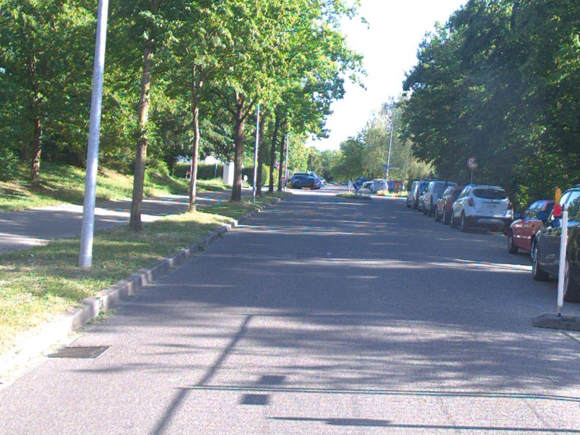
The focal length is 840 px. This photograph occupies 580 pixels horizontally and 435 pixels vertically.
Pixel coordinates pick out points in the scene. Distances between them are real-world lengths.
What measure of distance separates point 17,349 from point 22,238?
33.2 ft

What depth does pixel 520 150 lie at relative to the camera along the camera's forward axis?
31974mm

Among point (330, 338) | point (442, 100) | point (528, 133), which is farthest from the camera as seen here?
point (442, 100)

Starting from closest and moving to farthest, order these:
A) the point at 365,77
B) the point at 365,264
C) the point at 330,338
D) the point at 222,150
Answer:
the point at 330,338 → the point at 365,264 → the point at 365,77 → the point at 222,150

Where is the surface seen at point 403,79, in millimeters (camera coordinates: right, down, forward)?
(8743, -10165, 64065)

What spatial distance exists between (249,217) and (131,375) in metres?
25.4

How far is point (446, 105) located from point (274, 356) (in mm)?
45135

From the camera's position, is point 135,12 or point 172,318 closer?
point 172,318

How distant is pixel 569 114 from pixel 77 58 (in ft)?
62.2

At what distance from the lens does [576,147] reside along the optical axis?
3253cm

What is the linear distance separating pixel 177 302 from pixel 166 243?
20.6ft

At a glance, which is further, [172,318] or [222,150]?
[222,150]

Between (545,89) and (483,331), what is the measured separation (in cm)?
2184

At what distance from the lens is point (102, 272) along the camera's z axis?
11757mm

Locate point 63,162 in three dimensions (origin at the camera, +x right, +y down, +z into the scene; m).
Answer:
(-12.62, -2.99, 48.36)

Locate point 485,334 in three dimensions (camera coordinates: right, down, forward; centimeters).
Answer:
(201, 115, 856)

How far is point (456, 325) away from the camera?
920 cm

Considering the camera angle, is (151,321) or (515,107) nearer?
(151,321)

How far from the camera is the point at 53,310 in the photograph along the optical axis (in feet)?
28.6

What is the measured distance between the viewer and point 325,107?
64.5 m

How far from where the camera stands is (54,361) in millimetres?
7346

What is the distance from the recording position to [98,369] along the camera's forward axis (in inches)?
276

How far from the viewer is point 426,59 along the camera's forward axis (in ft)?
178
